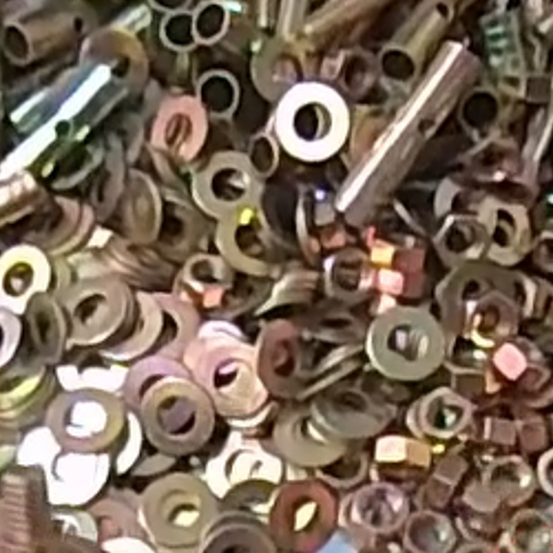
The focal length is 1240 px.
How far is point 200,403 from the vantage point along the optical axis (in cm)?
26.5

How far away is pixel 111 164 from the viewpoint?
0.967 feet

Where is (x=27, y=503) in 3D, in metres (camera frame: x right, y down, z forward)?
(-0.038, 0.034, 0.187)

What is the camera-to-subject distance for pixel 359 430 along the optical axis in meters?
0.269

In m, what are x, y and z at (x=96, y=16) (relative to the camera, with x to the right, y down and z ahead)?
(-0.044, -0.063, 0.310)

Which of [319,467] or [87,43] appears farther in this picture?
[87,43]

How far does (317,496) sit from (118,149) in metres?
0.096

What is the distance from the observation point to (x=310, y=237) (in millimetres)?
278

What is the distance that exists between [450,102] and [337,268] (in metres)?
0.045

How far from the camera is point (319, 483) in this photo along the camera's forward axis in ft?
0.873

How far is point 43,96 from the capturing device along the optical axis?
30.7 centimetres

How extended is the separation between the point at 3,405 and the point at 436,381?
9.5cm

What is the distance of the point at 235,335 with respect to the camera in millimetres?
267

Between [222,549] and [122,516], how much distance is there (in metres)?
0.023

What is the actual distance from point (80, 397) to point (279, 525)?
0.052 metres

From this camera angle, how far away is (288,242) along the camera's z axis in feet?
0.914

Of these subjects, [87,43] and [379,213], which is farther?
[87,43]

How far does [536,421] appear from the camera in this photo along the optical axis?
26.4 cm

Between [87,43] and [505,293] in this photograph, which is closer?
[505,293]

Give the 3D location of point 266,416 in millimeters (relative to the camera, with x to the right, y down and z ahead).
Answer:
(-2, 30, 265)
